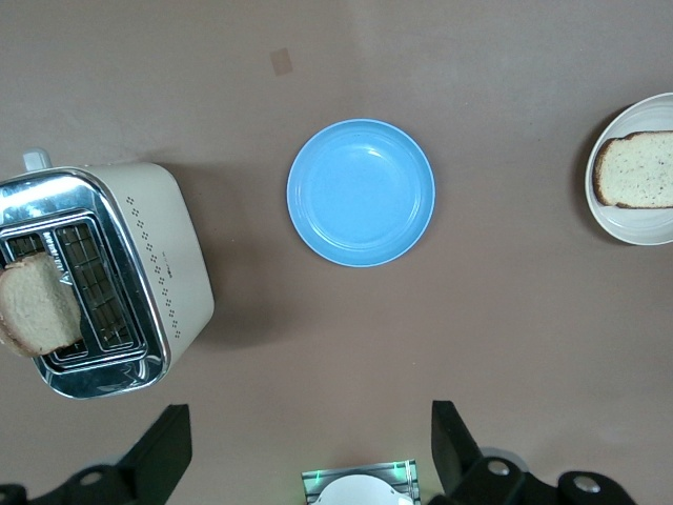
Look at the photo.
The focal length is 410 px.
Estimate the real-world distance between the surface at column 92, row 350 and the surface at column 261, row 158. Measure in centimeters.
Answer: around 31.0 cm
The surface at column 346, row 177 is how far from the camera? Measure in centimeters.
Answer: around 55.4 cm
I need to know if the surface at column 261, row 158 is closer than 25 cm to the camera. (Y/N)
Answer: N
